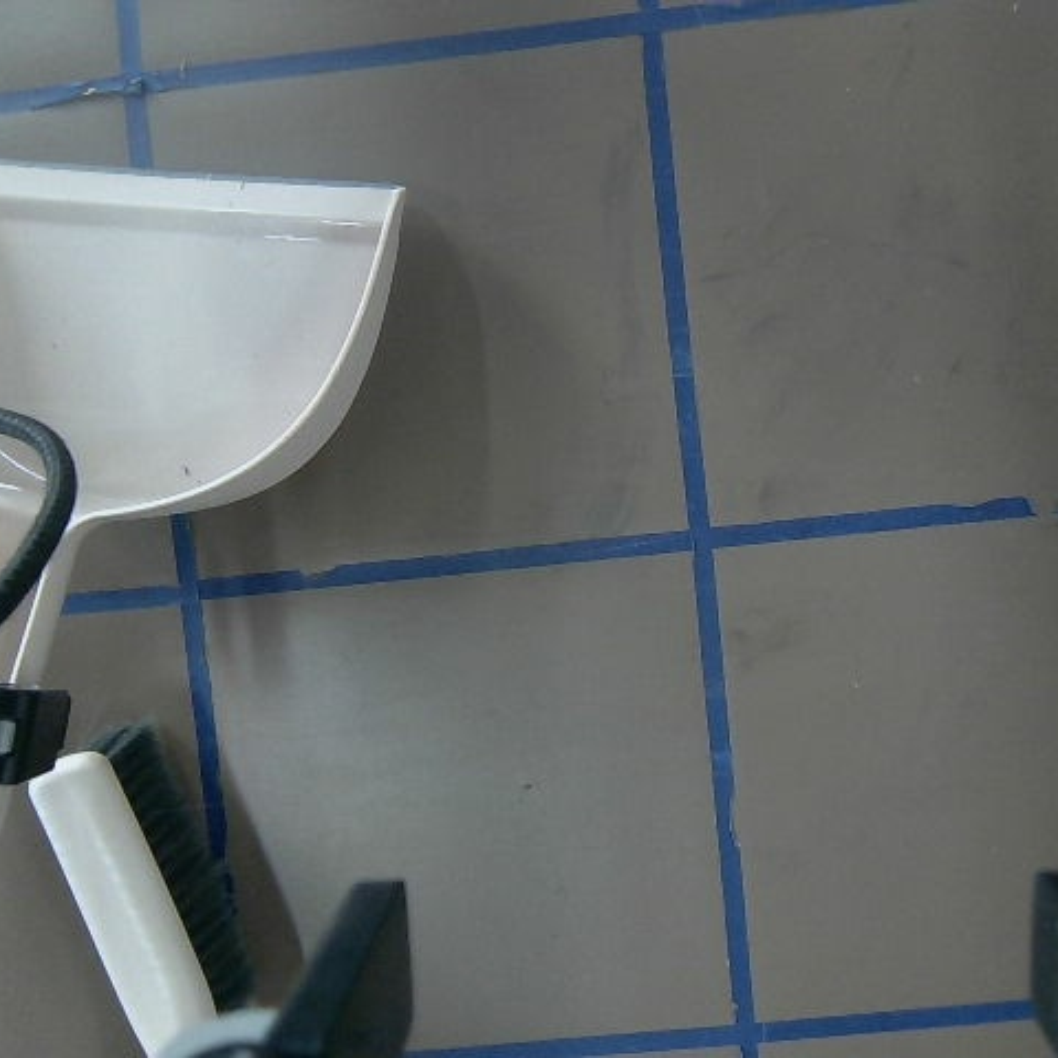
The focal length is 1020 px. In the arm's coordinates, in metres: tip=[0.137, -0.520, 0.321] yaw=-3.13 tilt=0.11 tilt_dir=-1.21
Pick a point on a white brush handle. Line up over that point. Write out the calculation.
White brush handle: at (78, 799)
Spot straight below the gripper: (694, 659)
Error right in the picture ≈ -0.264 m
Error up in the picture ≈ -0.049 m
Picture right, in the arm's axes = (cos(yaw), sin(yaw)) = (cos(-3.13), sin(-3.13)) = (-1.000, -0.012)
Picture up, in the arm's axes = (-sin(yaw), cos(yaw)) = (0.012, -1.000)
Move = error right × picture right + error up × picture up = -0.264 × (-1.000, -0.012) + (-0.049) × (0.012, -1.000) = (0.263, 0.052) m
New position = tip + move = (0.137, -0.520) + (0.263, 0.052) = (0.400, -0.468) m
Distance to move = √(0.263² + 0.052²) = 0.268 m
Lined up before moving (within 0.02 m)? 0.268 ≥ 0.02, so no
